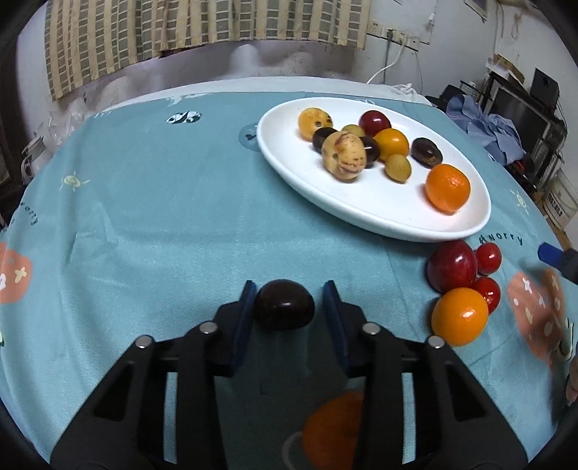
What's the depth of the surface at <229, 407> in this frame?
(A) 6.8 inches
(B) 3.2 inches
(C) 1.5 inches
B
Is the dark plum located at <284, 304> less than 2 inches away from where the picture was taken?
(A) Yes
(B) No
B
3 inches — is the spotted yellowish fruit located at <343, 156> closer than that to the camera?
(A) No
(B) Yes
A
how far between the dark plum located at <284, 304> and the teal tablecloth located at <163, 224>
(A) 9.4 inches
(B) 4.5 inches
B
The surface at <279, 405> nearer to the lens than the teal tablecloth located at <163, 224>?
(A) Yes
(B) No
A
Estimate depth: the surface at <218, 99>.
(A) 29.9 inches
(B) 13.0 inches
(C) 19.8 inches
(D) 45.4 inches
B
